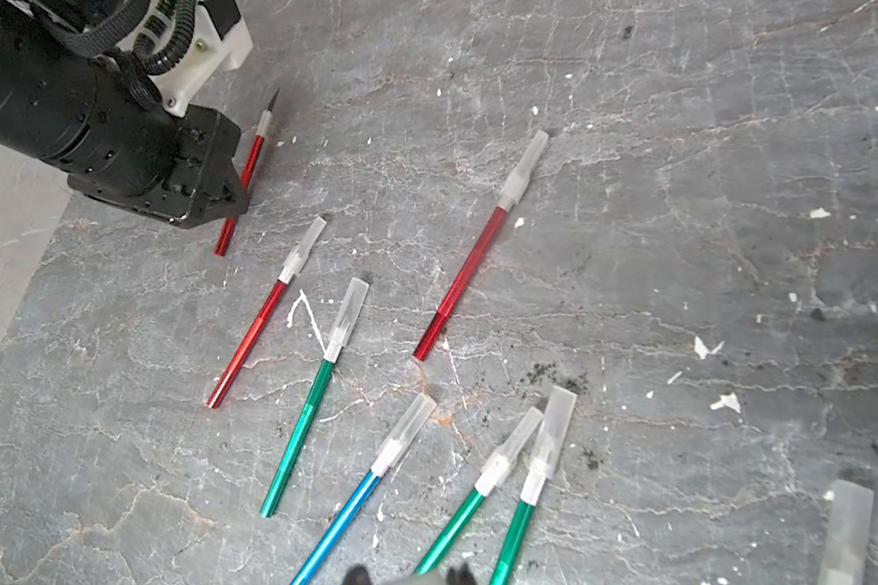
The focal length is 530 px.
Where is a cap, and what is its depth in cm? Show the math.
Position in the image: (497, 468)
Edges: (481, 494), (534, 406)
Apparent span = √((534 − 481)² + (494 − 406)²) = 103 px
Physical span ≈ 4.7 cm
Depth = focal length × physical span / apparent span = 530 × 4.7 / 103 = 24.2 cm
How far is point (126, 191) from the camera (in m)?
0.30
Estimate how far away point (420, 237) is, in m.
0.33
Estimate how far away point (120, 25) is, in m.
0.25
